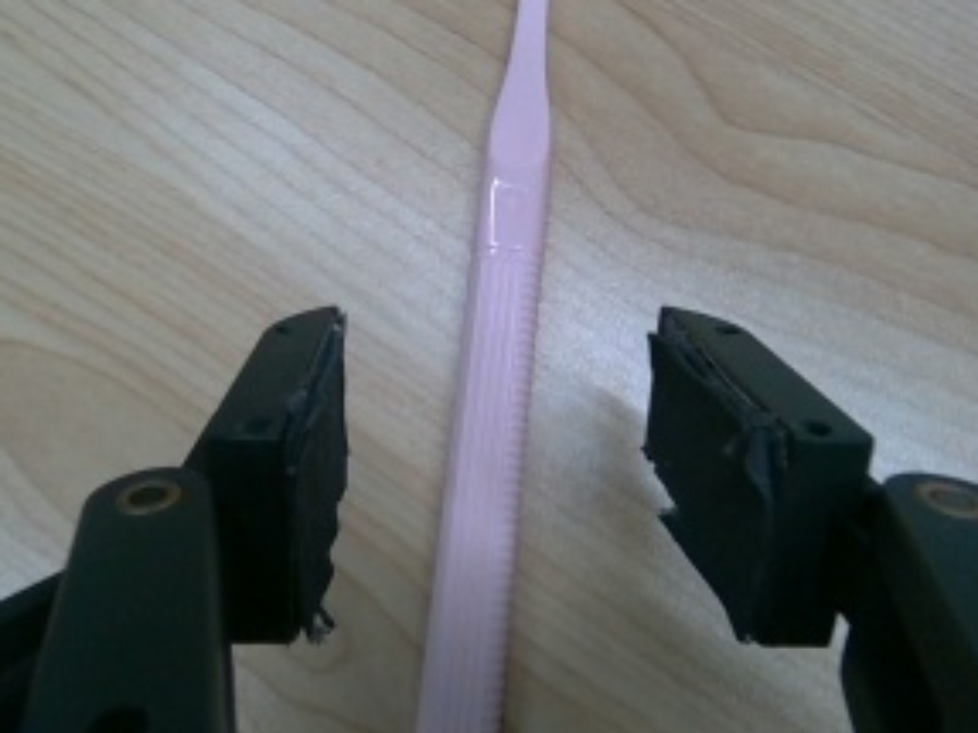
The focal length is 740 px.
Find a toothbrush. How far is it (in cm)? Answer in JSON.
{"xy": [465, 673], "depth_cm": 12.0}
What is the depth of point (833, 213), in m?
0.136
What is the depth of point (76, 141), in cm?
15.7
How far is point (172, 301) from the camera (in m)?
0.144
